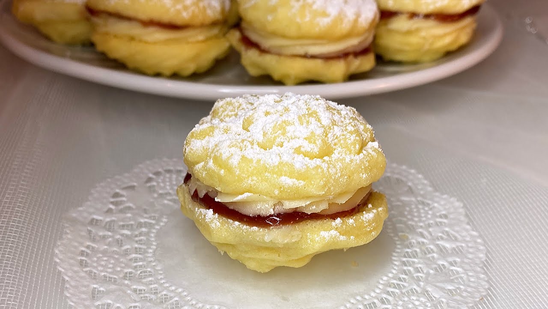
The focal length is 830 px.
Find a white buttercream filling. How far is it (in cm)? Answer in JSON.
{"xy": [281, 205], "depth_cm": 22.8}
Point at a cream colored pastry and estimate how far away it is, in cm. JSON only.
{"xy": [284, 179], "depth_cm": 22.4}
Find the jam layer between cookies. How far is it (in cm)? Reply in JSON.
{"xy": [271, 217], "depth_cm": 22.8}
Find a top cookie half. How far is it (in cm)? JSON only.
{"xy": [284, 148], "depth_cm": 23.0}
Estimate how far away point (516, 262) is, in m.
0.247
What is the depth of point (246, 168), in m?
0.226
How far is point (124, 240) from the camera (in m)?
0.248
